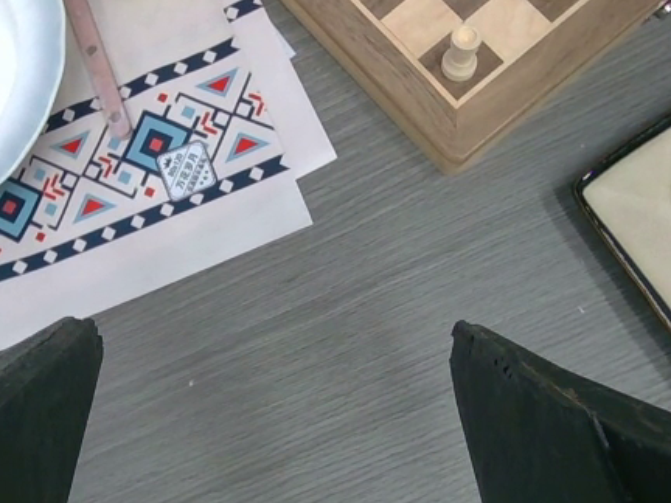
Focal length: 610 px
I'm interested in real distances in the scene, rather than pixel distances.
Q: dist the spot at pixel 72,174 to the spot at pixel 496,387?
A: Approximately 0.297 m
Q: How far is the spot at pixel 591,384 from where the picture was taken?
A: Approximately 0.107 m
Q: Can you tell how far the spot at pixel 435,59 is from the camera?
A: Approximately 0.314 m
